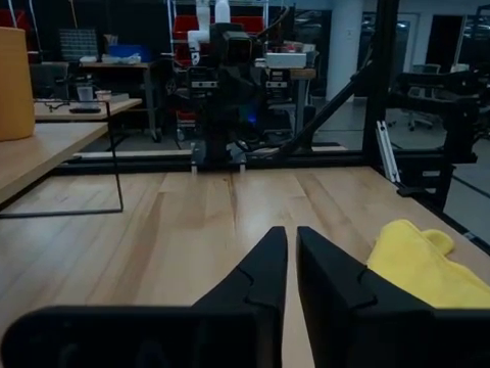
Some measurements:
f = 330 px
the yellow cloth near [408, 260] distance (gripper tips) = 30.3cm
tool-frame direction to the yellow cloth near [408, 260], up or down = down
